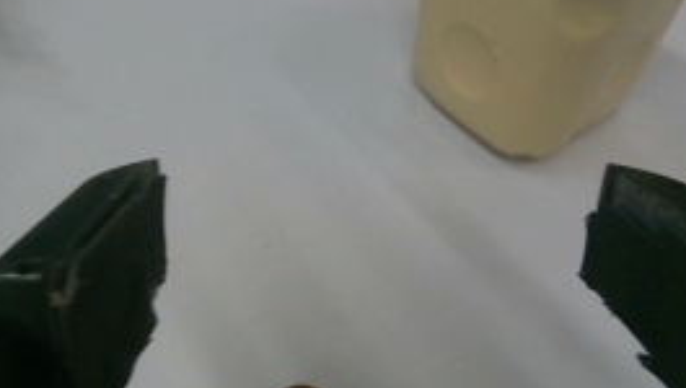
What's the depth to the surface at column 60, row 24? Answer in inches. Answer: The camera is 11.8 inches from the surface at column 60, row 24.
So is the surface at column 138, row 272 further from the camera than 5 inches, would you say? Answer: no
Which has the larger distance to the camera, the surface at column 107, row 102 or the surface at column 195, row 291? Answer: The surface at column 107, row 102, I'd say.
In this picture, how far from the camera is the surface at column 433, row 32? Answer in inches. Answer: I'd say 9.2 inches.
Which of the surface at column 381, row 239 and the surface at column 141, row 50 is at the greater distance from the camera? Answer: The surface at column 141, row 50 lies farther out.
What's the spatial distance between the surface at column 60, row 24 and the surface at column 195, row 291? Answer in inches. Answer: Roughly 7.4 inches in a straight line.
